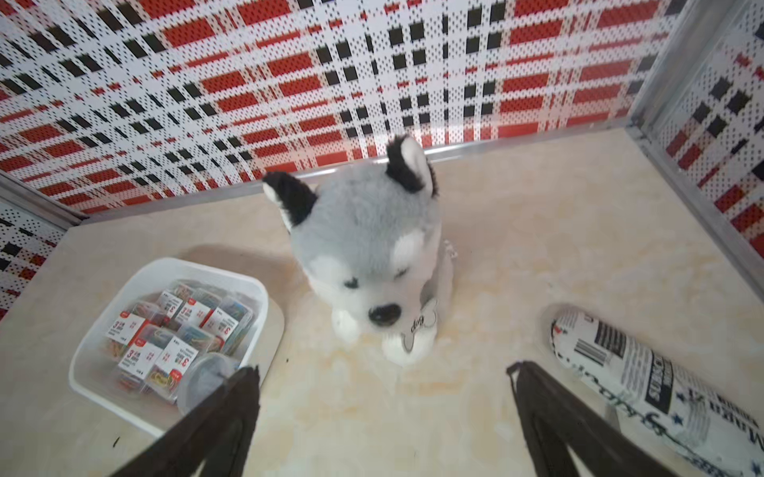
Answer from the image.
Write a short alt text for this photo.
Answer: Plush husky between a white bin and a printed cylindrical item
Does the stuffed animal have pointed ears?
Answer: Yes, it does.
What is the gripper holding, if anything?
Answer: Nothing
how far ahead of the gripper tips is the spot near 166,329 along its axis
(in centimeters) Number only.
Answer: 20.4
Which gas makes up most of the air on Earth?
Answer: Nitrogen
